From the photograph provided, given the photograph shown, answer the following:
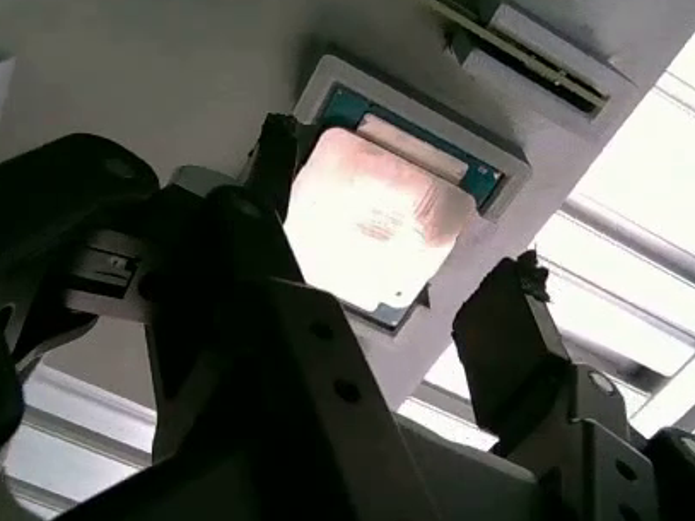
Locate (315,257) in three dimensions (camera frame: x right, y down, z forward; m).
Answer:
(-0.008, -0.001, 0.177)

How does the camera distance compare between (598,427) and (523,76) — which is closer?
(598,427)

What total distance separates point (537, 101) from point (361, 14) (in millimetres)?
46

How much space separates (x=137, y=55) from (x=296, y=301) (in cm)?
10.5

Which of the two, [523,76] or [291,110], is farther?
[291,110]

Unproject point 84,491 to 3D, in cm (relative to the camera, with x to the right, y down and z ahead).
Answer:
(-10.1, 8.9, 25.7)

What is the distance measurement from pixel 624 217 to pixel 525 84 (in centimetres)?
6.7

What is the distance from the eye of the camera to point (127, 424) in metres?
0.240

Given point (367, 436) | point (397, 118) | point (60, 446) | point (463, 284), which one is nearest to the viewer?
point (367, 436)

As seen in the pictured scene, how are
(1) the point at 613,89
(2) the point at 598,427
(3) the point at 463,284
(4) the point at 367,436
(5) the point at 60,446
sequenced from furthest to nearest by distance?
(5) the point at 60,446 → (3) the point at 463,284 → (1) the point at 613,89 → (2) the point at 598,427 → (4) the point at 367,436

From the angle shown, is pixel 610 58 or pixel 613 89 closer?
pixel 613 89

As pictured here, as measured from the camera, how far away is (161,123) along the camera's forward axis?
0.575ft

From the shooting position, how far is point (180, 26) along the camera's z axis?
0.163m

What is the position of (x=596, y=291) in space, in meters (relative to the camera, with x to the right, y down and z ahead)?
(0.075, 0.009, 0.205)

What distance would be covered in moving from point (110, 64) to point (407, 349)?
11.6 centimetres

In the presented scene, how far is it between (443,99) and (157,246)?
0.306ft

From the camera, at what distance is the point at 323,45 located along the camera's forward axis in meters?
0.164

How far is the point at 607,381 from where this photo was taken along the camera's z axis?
121 mm

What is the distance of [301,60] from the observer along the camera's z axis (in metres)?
0.166

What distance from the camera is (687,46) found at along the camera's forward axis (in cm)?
16.7

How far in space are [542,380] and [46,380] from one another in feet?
0.579

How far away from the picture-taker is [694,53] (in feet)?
0.550

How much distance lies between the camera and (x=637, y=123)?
6.98 inches
